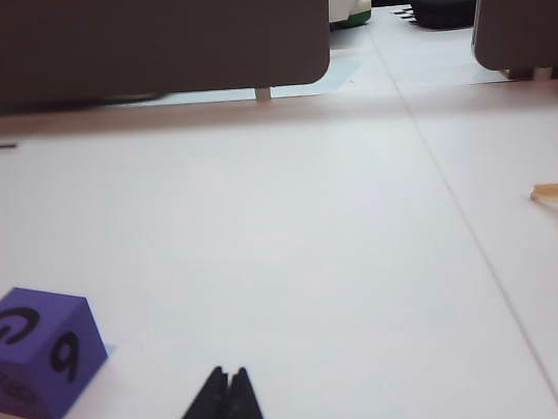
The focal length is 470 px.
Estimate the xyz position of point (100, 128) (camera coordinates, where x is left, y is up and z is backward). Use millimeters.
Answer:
(255, 116, -671)

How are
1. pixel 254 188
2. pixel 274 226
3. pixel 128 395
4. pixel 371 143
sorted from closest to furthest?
pixel 128 395 → pixel 274 226 → pixel 254 188 → pixel 371 143

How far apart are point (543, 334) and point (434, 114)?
38.1 cm

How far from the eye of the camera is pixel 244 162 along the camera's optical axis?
537 mm

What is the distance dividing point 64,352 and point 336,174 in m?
0.316

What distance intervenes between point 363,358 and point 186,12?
0.540m

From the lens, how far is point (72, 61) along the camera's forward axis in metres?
0.694

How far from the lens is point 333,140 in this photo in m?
0.569

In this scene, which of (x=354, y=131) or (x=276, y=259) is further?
(x=354, y=131)

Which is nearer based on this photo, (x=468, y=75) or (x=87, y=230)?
(x=87, y=230)

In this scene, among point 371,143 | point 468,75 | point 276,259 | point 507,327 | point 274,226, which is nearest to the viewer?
point 507,327

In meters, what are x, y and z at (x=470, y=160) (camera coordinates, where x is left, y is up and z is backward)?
(-0.201, 0.052, -0.498)

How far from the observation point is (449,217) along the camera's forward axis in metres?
0.408

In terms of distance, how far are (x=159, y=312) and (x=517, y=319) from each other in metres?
0.238

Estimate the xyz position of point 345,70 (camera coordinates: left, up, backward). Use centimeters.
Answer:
(-11.8, 24.5, -82.8)

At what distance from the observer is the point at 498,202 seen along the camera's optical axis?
16.60 inches

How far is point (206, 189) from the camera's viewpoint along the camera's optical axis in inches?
19.26

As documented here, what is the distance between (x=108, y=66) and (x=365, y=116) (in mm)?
383

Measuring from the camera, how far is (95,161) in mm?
573

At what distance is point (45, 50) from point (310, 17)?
1.267 feet

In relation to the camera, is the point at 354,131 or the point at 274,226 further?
the point at 354,131

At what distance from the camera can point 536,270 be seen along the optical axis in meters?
0.341

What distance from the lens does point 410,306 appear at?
1.049 ft
